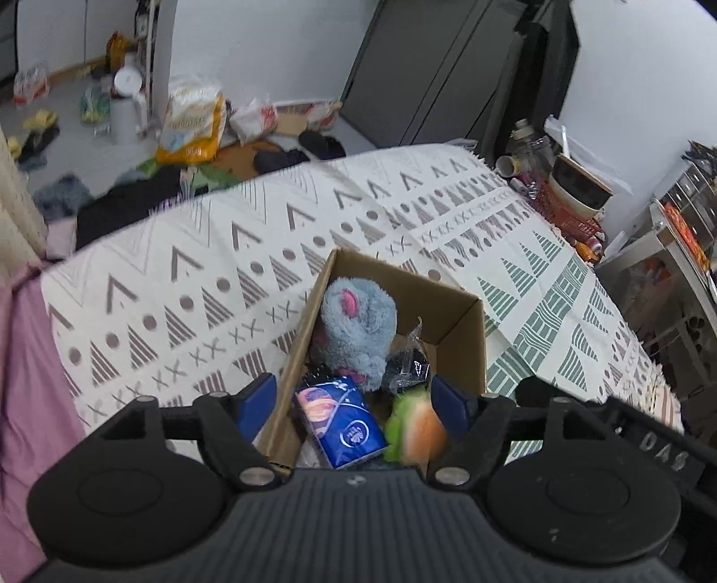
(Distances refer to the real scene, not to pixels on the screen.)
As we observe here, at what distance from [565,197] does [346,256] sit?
596mm

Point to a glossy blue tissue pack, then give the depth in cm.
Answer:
[342,423], 24.3 cm

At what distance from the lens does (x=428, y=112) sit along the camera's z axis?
123.8 centimetres

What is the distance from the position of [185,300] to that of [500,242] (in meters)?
0.497

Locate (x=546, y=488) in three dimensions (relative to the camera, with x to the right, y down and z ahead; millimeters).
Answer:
(38, 38, 50)

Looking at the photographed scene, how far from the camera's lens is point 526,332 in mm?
442

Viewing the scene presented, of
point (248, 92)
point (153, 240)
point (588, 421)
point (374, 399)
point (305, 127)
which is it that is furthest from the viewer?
point (305, 127)

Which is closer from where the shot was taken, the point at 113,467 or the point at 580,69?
the point at 113,467

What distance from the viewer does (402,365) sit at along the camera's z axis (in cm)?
29.2

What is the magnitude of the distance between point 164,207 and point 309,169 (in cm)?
51.0

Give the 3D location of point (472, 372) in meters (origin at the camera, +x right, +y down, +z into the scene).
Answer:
(0.105, 0.066, 0.282)

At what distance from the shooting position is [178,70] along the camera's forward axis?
85.0 cm

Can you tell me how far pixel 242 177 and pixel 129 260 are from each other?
85.0 centimetres

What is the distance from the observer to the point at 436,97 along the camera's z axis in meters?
1.177

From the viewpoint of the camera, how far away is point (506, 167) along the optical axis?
0.802 meters

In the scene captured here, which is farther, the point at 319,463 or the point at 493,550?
the point at 319,463

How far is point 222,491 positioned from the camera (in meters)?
0.053

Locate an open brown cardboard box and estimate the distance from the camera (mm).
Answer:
[464,340], 316 mm

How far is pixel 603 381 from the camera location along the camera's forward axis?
43.7 centimetres
